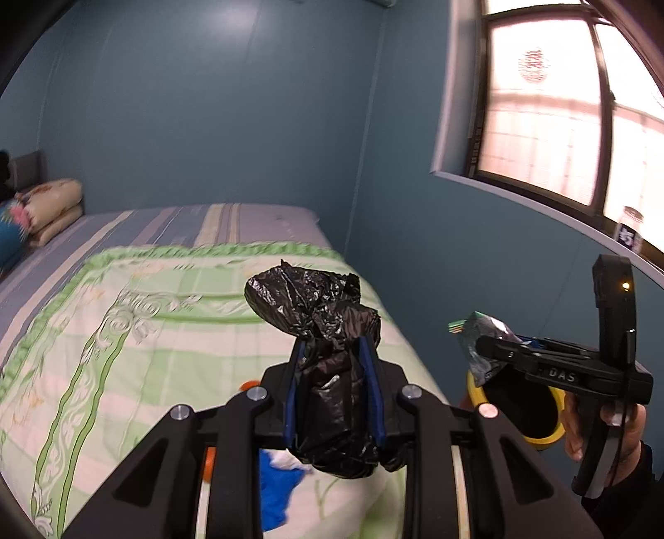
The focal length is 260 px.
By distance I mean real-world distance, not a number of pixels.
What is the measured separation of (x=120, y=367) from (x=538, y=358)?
0.579m

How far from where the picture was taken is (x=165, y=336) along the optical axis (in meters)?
0.426

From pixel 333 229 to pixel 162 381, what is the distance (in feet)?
5.183

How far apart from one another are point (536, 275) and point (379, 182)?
3.452 feet

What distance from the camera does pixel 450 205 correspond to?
835 mm

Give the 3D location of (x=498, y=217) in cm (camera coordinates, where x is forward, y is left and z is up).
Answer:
(62.8, -50.0, 19.4)

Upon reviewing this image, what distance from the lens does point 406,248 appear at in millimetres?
1136

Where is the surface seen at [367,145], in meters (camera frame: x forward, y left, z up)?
(1.488, -0.237, 0.892)

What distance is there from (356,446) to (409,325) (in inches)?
43.30

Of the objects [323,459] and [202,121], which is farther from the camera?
[202,121]

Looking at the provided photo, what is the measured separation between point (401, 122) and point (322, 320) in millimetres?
1342

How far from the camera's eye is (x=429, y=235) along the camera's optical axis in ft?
3.194

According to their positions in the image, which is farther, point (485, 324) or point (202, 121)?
point (202, 121)

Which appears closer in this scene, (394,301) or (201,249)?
(201,249)

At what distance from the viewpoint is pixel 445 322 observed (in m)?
0.877

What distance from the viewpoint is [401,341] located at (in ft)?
1.698

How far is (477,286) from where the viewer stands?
2.376 ft

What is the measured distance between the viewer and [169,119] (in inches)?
44.32

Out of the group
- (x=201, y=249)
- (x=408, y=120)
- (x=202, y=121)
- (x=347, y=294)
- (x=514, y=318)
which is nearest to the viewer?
(x=347, y=294)

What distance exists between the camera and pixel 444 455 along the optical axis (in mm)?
48

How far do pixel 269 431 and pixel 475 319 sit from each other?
20.8cm

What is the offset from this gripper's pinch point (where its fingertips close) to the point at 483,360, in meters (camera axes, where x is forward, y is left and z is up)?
(0.065, -0.140, -0.037)

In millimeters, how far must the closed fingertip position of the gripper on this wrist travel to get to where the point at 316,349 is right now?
31

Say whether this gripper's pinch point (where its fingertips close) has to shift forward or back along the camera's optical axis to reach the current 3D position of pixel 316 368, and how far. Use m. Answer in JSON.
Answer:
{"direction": "back", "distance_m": 0.039}

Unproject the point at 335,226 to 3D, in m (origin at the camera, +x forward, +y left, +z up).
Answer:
(1.788, -0.028, 0.392)

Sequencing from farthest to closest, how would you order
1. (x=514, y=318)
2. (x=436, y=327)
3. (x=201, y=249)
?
(x=436, y=327), (x=201, y=249), (x=514, y=318)

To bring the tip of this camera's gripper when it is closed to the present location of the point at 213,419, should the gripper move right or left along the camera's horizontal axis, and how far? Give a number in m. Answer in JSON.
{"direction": "left", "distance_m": 0.038}
